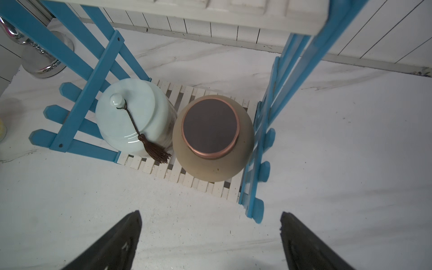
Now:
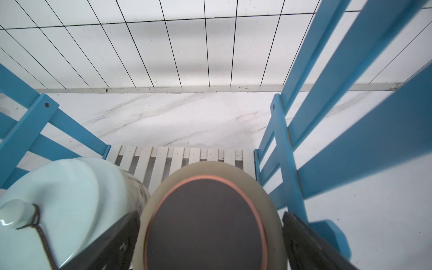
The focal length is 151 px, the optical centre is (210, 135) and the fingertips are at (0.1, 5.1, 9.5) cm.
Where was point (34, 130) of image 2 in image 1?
[112, 57]
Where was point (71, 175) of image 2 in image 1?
[139, 88]
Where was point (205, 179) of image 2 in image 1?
[214, 99]
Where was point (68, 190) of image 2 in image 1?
[139, 95]
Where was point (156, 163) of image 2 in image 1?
[183, 98]
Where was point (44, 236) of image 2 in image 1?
[130, 114]
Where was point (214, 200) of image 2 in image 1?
[217, 110]
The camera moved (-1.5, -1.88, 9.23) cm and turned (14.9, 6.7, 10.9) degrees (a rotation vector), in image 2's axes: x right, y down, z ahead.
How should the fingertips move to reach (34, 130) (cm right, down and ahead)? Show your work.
Same point in image 1: (112, 57)
Lens distortion: small
Corrected for the turn = (112, 57) rotated by (-14.9, -6.7, -10.9) degrees = (85, 118)
Disparity in x = 85 - 34 = 51 px
Pixels from centre = 85 - 210 = -125 px
Depth = (focal length × move right - pixels from centre × move ahead) / disparity = (151 × (-1.5) - (-125) × 9.23) / 51 = (-226.5 - (-1153.75)) / 51 = 927.25 / 51 = 18.2 cm
Right of the camera = (x - centre x) × depth / focal length = (34 - 210) × 18.2 / 151 = -21.2 cm
Down from the camera = (y - centre y) × depth / focal length = (130 - 135) × 18.2 / 151 = -0.6 cm
From the fingertips = (right, down, depth) - fingertips = (-21.2, -0.6, 18.2) - (0.1, 5.1, 9.5) = (-21.3, -5.7, 8.7) cm
Between the fingers? no
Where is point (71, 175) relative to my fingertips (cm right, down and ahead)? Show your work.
Same point in image 1: (139, 88)
Lens distortion: small
Corrected for the turn = (139, 88) rotated by (-14.9, -6.7, -10.9) degrees = (115, 143)
Disparity in x = 115 - 71 = 44 px
Pixels from centre = 115 - 210 = -95 px
Depth = (focal length × move right - pixels from centre × move ahead) / disparity = (151 × (-1.5) - (-95) × 9.23) / 44 = (-226.5 - (-876.85)) / 44 = 650.35 / 44 = 14.8 cm
Right of the camera ≈ -13.6 cm
Down from the camera ≈ 3.7 cm
From the fingertips = (right, down, depth) - fingertips = (-13.6, 3.7, 14.8) - (0.1, 5.1, 9.5) = (-13.7, -1.4, 5.3) cm
Between the fingers? no
